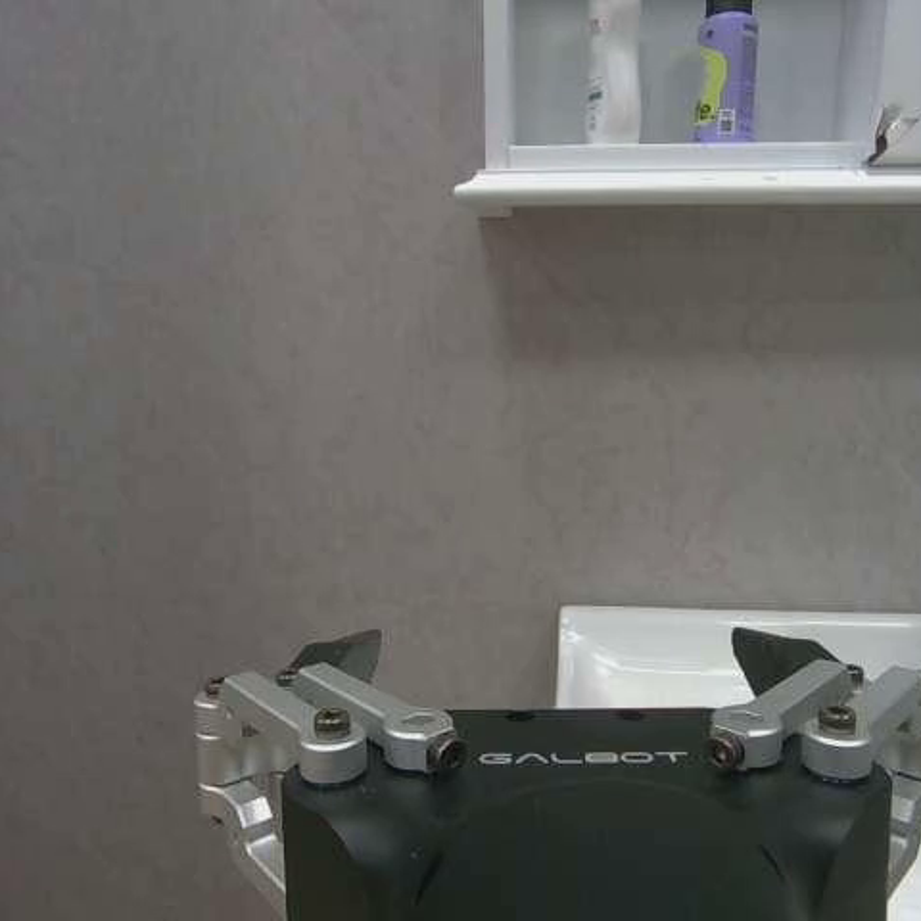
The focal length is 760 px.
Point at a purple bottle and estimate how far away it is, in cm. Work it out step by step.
Location: (732, 29)
Opposite edges: (705, 70), (755, 73)
Size in the image = √((755 - 705)² + (73 - 70)²) = 50 px
Physical size ≈ 3.7 cm
Depth = focal length × physical size / size in the image = 760 × 3.7 / 50 = 56.2 cm
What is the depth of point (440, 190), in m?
0.67
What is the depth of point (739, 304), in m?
0.67
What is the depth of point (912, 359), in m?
0.67
